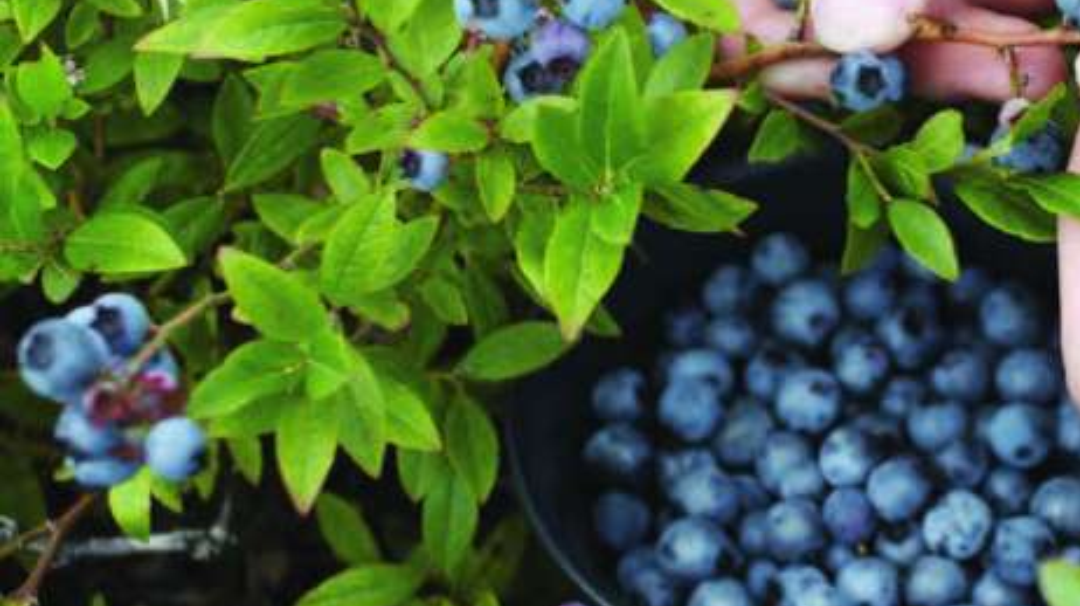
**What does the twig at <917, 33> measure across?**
0.3 cm

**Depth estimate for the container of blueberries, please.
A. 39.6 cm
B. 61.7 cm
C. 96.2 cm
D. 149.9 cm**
B.

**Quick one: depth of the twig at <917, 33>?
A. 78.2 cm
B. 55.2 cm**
B.

